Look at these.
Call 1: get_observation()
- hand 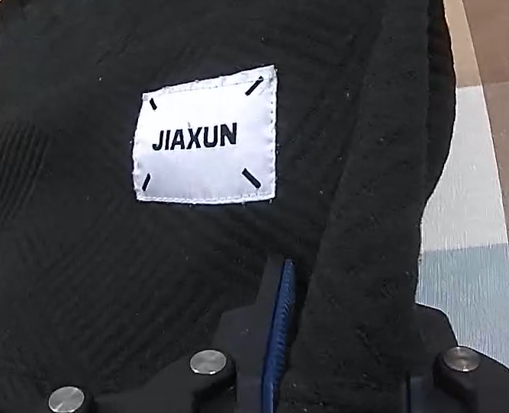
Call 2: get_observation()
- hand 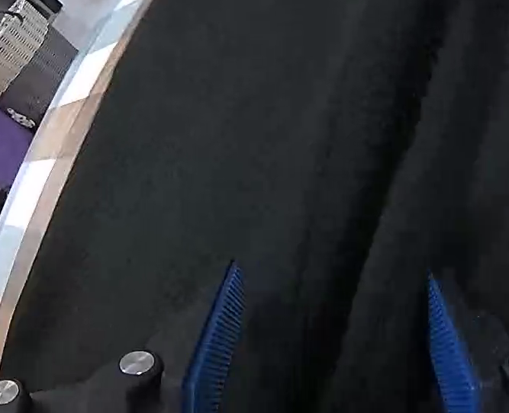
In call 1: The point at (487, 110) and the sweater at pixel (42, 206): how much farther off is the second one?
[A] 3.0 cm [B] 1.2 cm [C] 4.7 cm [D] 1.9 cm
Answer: C
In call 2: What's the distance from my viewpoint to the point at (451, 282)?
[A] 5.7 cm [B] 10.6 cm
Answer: B
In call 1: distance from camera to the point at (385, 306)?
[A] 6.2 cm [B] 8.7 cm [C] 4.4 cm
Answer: B
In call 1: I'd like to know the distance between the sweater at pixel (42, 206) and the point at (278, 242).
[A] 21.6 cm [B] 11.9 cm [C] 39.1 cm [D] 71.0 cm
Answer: B
